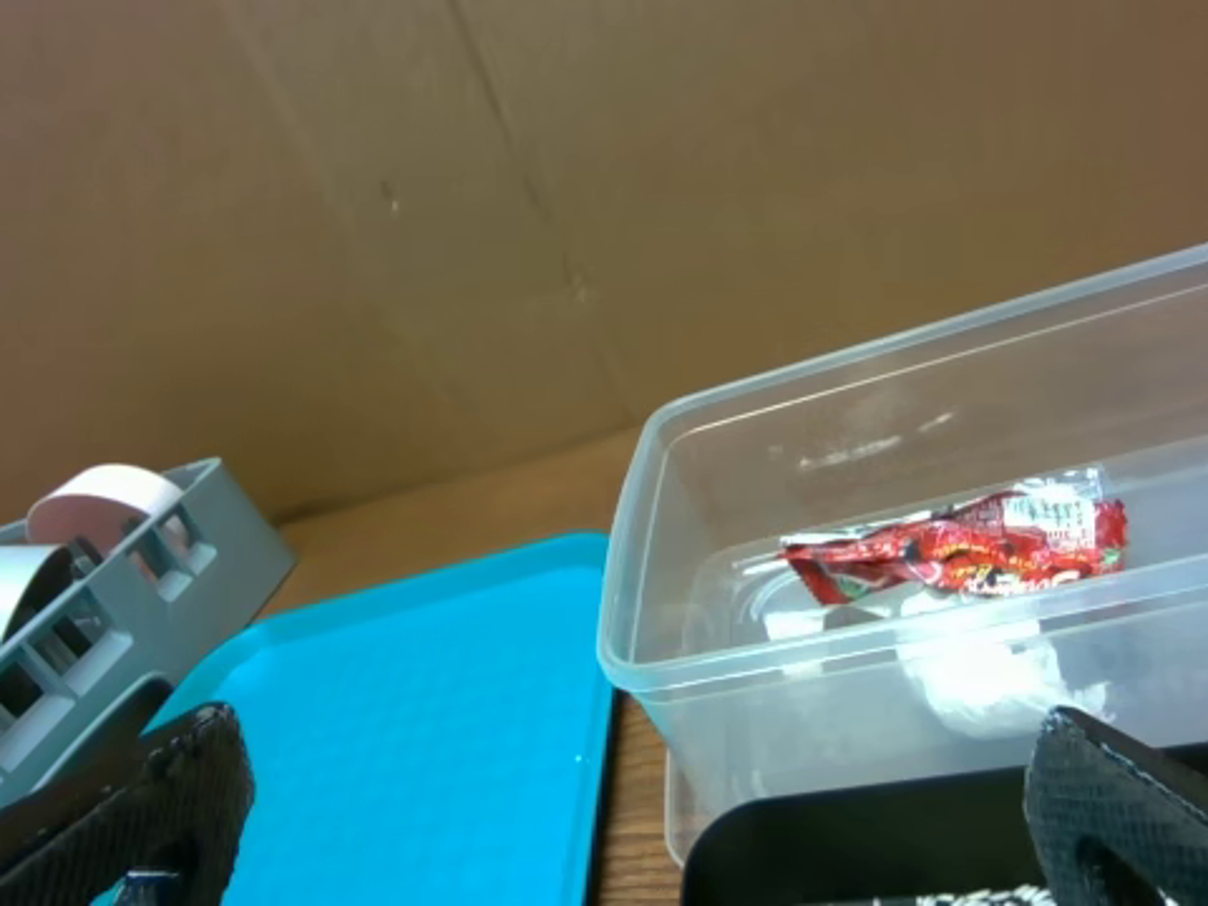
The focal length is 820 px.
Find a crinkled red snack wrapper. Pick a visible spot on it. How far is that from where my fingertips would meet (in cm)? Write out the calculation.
Where the fingertips would meet: pixel (633, 749), depth ≈ 9.5 cm
Crinkled red snack wrapper: pixel (1035, 537), depth ≈ 31.4 cm
Ahead = object depth - fingertip depth = 31.4 - 9.5 = 21.9 cm
Right of the fingertips ≈ 15.5 cm
Down from the fingertips ≈ -0.1 cm
Total distance = sqrt(ahead^2 + right^2 + down^2) = sqrt(21.9^2 + 15.5^2 + (-0.1)^2) = 26.8 cm
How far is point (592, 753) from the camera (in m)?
0.349
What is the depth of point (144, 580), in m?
0.524
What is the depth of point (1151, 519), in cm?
35.0
